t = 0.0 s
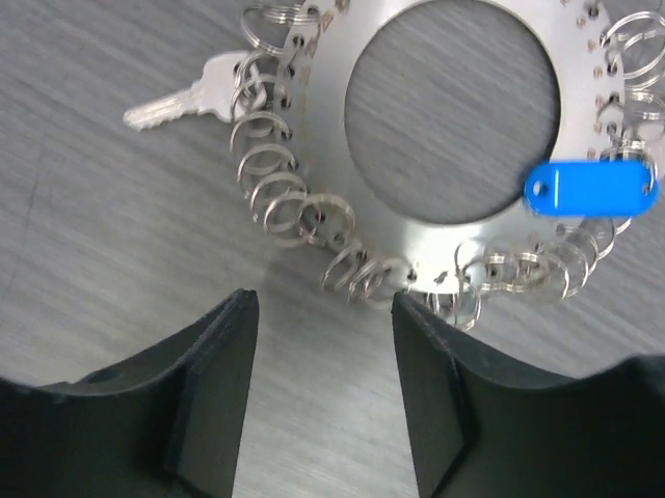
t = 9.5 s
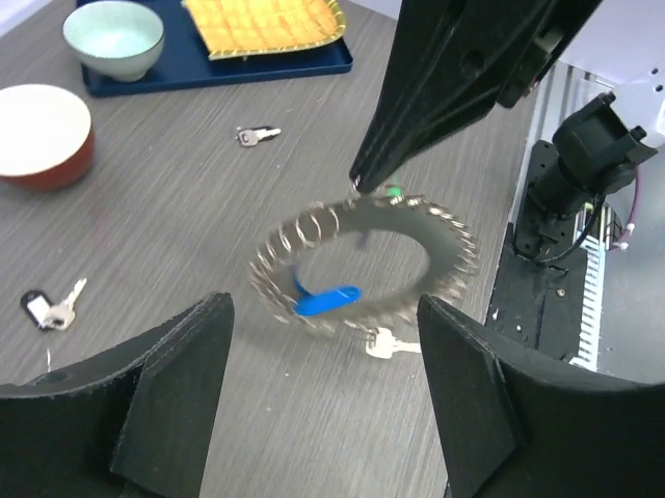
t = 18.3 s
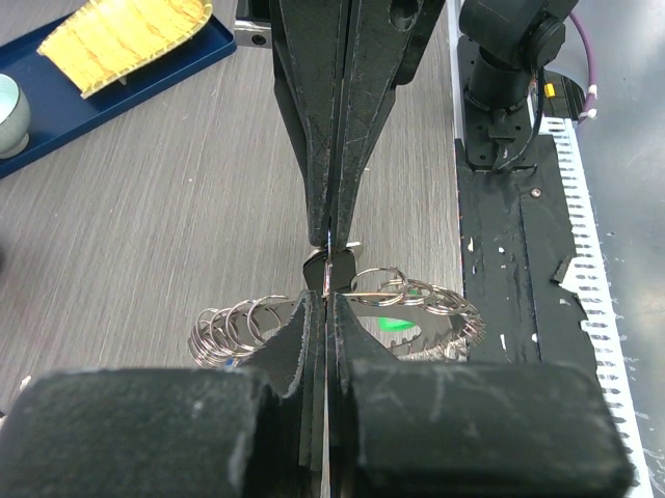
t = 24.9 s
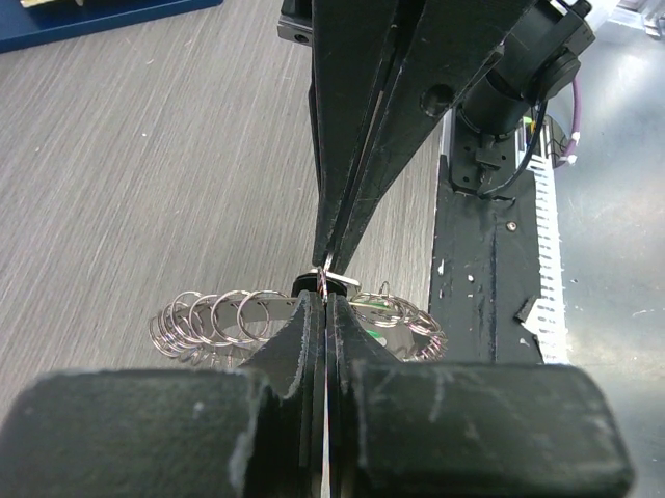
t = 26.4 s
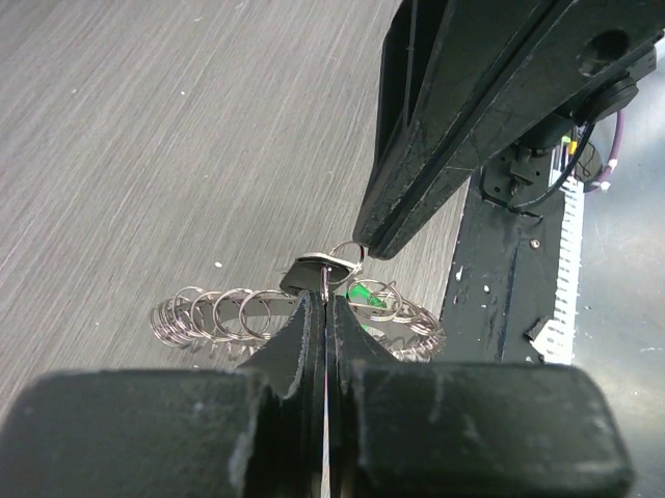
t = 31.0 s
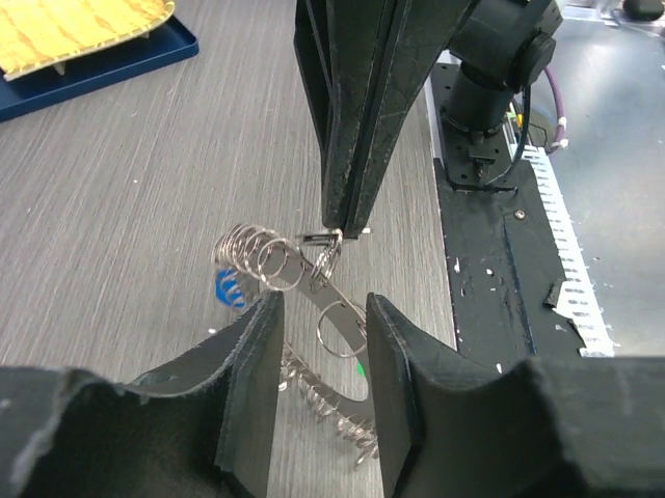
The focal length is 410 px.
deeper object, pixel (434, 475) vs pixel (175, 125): pixel (175, 125)
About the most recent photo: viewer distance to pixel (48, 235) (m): 0.341
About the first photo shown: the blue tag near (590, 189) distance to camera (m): 0.163
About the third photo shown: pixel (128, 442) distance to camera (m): 0.030
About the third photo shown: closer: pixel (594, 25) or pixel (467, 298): pixel (467, 298)
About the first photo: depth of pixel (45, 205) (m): 0.157
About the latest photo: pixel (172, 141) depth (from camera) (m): 0.409
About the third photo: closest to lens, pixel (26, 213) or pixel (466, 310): pixel (466, 310)
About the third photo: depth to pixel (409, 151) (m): 0.444
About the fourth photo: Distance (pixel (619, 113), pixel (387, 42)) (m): 0.533
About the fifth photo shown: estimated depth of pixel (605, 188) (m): 0.437
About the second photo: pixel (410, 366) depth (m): 0.407
